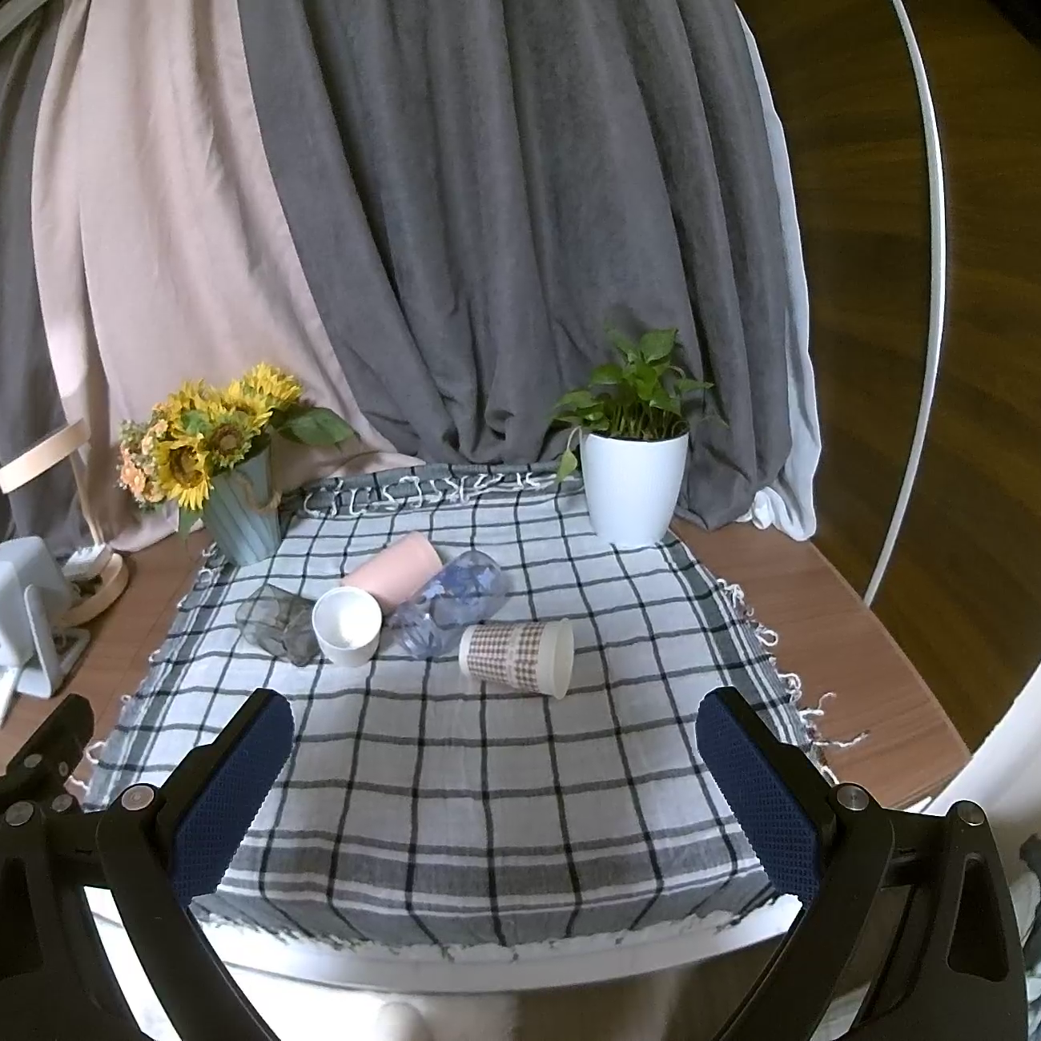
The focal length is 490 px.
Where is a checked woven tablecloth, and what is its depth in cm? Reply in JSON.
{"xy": [456, 785], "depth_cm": 36.4}
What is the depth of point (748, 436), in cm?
56.2
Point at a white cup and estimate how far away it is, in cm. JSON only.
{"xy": [347, 625], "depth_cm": 45.6}
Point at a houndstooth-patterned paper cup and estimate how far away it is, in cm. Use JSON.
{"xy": [516, 649], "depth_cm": 41.5}
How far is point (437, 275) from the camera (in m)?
0.587
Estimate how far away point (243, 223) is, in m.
0.517
